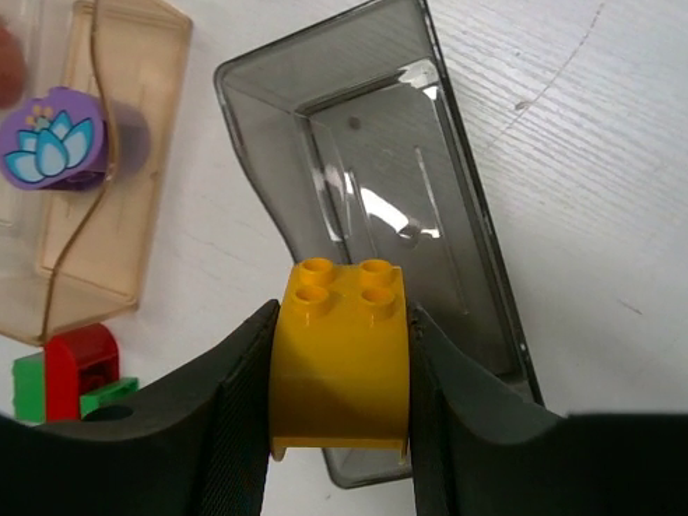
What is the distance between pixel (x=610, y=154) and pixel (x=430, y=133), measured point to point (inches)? 3.0 in
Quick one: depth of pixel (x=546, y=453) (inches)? 1.6 in
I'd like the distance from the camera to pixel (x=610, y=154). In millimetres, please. 220 mm
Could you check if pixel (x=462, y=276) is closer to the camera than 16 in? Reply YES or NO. YES
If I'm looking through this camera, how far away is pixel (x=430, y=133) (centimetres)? 24.1 cm
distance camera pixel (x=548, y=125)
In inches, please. 8.9 in
